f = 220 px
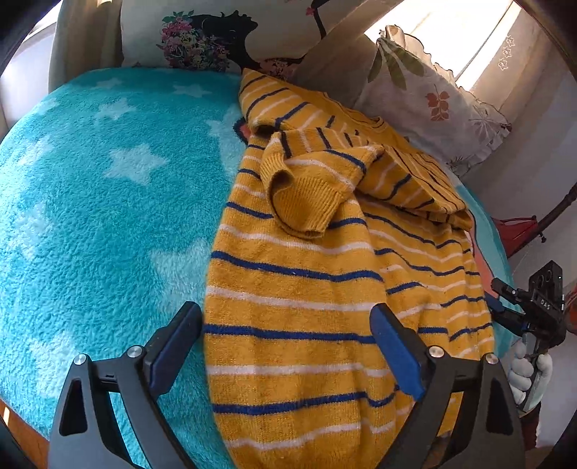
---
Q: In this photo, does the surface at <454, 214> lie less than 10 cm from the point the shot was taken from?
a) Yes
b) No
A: b
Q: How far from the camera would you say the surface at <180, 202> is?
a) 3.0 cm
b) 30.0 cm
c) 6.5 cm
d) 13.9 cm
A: d
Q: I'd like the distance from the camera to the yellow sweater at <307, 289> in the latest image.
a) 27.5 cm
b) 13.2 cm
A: b
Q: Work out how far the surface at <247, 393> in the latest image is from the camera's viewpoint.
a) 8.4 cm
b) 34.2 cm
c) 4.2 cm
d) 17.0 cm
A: a
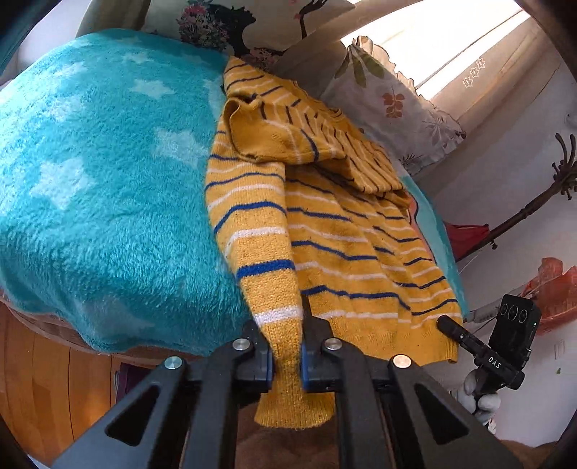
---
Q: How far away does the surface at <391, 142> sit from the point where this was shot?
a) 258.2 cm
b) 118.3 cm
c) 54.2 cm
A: c
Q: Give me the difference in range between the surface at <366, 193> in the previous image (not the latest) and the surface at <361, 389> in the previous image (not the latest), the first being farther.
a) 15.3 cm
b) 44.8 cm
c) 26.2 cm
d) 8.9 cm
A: d
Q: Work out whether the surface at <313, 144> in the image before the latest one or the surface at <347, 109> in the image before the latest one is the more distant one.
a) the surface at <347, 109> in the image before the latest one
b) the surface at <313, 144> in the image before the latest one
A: a
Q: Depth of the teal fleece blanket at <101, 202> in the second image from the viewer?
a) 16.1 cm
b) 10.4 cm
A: b
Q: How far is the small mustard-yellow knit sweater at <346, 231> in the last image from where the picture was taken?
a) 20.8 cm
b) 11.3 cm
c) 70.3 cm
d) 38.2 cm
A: a
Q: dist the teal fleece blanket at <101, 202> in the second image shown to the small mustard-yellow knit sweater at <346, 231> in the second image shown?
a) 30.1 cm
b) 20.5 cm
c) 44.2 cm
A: b
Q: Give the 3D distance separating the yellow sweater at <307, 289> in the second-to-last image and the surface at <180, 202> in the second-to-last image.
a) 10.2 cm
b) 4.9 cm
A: a
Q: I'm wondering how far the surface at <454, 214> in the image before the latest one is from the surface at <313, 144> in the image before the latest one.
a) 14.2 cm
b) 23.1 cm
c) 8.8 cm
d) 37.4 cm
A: b
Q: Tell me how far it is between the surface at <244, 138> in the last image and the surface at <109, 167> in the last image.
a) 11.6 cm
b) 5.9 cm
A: a
